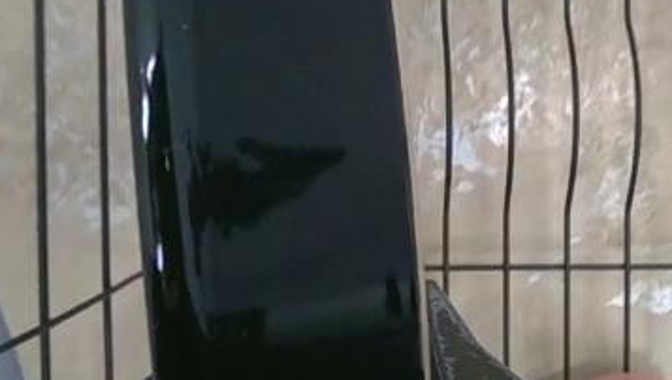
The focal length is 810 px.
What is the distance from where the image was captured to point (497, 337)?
0.37 m

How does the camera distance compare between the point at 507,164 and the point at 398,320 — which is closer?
the point at 398,320

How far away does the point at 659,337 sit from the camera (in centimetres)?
36.8

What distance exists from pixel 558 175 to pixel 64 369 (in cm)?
24.1

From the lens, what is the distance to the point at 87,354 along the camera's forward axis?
37.8 cm

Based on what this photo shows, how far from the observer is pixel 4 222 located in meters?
0.38

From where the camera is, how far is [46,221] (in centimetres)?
37.6

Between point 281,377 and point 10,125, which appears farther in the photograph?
point 10,125

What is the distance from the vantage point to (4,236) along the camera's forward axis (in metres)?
0.38

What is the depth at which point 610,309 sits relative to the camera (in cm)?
36.7

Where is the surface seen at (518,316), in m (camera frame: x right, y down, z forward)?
(0.084, 0.058, 0.370)

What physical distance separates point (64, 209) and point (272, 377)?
32.0 cm

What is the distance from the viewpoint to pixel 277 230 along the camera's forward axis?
7.7 cm

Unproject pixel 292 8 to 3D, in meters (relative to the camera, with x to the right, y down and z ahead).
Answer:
(-0.004, -0.018, 0.078)

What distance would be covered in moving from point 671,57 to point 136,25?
33.1 centimetres

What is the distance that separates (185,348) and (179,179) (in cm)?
1.6

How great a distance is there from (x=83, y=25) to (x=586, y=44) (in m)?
0.23

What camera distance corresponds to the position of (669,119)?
35.9 cm

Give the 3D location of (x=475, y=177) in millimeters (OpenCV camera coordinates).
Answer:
(64, -6, 365)

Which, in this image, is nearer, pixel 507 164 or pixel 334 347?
pixel 334 347

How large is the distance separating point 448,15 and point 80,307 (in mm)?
208
